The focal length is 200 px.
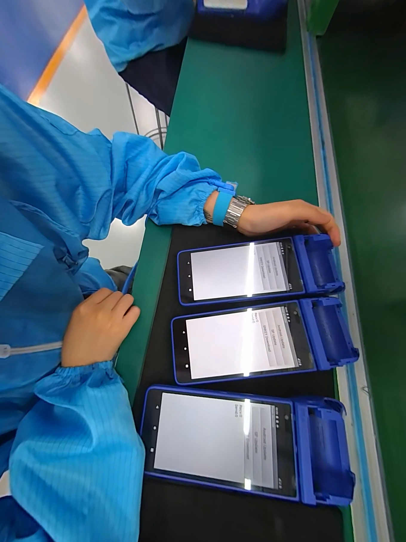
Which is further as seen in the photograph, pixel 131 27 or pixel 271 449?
pixel 131 27

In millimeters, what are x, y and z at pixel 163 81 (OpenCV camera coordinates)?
(-149, -717, 744)

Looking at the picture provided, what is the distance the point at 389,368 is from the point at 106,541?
102.9 centimetres

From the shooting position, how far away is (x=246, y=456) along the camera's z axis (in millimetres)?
199

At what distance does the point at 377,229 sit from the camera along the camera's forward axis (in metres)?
1.351

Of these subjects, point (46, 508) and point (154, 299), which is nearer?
point (46, 508)

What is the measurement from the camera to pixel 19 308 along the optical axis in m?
0.209

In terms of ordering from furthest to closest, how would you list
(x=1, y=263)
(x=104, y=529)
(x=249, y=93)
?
(x=249, y=93)
(x=104, y=529)
(x=1, y=263)

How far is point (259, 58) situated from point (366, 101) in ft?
1.830

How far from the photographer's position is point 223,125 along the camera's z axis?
772 mm

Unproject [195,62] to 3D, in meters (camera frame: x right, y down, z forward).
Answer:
(-0.023, -0.649, 0.615)

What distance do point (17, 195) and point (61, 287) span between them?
115mm

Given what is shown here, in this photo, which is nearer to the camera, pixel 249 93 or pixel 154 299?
pixel 154 299

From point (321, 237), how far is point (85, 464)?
0.361 metres

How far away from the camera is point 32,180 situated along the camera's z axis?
0.190m

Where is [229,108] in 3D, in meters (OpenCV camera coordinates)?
(0.093, -0.578, 0.702)

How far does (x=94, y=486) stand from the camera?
18.6cm

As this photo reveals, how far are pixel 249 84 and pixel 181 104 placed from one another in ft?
0.951

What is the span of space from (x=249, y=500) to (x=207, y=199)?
14.24 inches

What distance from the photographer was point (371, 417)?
10.12 inches

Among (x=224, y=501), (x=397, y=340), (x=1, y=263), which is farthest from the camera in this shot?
(x=397, y=340)

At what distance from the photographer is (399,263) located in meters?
1.253

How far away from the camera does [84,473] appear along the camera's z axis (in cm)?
18.5
